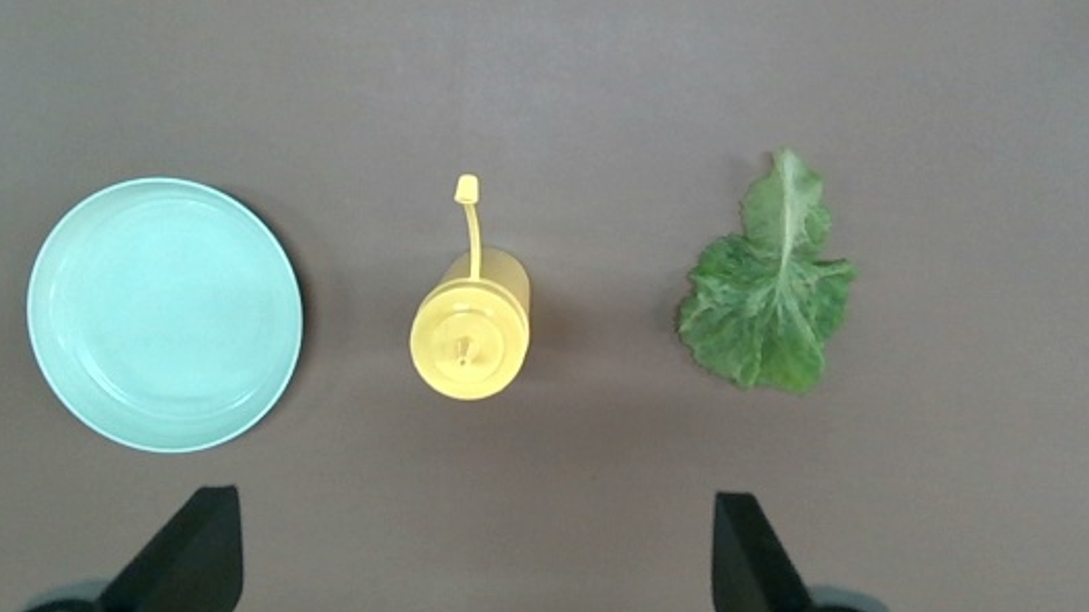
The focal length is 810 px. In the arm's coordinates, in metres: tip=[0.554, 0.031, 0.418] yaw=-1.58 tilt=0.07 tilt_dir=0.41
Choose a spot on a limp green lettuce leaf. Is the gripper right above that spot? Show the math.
Limp green lettuce leaf: at (764, 283)
Going straight down, the gripper lands at: (534, 273)
Gap right in the image ≈ 0.162 m
Gap up in the image ≈ -0.008 m
Image right, in the arm's axes = (cos(yaw), sin(yaw)) = (cos(-1.58), sin(-1.58)) = (-0.009, -1.000)
Image up, in the arm's axes = (-sin(yaw), cos(yaw)) = (1.000, -0.009)
Move = gap right × image right + gap up × image up = 0.162 × (-0.009, -1.000) + (-0.008) × (1.000, -0.009) = (-0.009, -0.162) m
Goal = tip + move = (0.554, 0.031) + (-0.009, -0.162) = (0.545, -0.131) m
Length of the move = √((-0.009)² + (-0.162)²) = 0.162 m
Lined up (within 0.02 m)? 0.162 ≥ 0.02, so no
